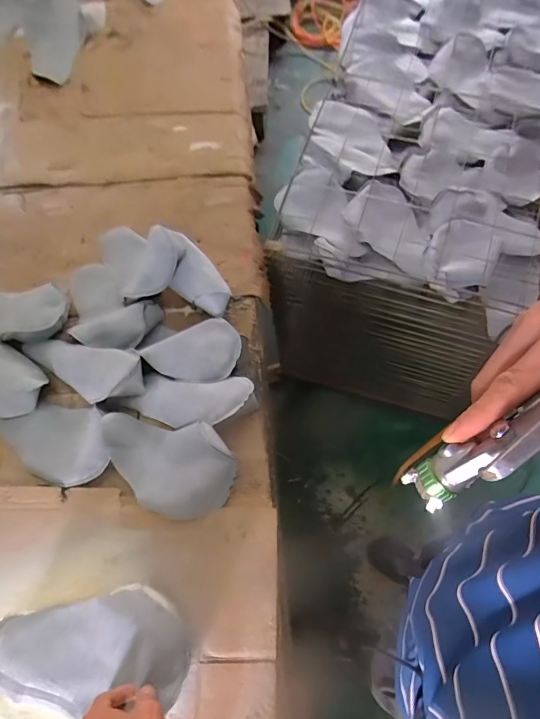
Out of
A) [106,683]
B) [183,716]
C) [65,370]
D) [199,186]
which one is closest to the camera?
[106,683]

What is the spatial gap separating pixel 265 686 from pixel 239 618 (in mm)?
110

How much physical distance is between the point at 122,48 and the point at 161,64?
5.53 inches

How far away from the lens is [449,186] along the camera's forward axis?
3.594 feet

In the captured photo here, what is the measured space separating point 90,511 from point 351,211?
87.2cm

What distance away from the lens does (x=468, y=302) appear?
96.6cm

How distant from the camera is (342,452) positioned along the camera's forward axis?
1541 millimetres

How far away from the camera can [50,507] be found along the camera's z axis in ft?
2.225

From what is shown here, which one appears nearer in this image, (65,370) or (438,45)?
(65,370)

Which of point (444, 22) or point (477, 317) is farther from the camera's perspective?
point (444, 22)

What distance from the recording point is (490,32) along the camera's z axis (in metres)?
1.466

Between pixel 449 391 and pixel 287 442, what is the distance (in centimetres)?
61.2

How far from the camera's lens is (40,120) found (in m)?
1.323

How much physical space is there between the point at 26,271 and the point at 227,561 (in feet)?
2.787

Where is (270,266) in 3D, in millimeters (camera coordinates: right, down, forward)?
(9, -193, 1093)

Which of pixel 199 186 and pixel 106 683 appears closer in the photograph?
pixel 106 683

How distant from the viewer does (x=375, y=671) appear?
519 mm

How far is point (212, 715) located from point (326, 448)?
109.4 cm

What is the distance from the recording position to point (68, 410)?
2.673ft

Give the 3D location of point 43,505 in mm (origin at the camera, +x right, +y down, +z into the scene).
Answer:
(-385, 263, 680)

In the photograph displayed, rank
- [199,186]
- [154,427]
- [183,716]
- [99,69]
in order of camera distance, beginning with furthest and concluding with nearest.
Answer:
[99,69] → [199,186] → [154,427] → [183,716]

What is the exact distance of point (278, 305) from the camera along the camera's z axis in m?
1.220

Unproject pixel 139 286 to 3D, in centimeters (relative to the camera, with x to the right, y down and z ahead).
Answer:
(-25.9, -11.8, 92.2)
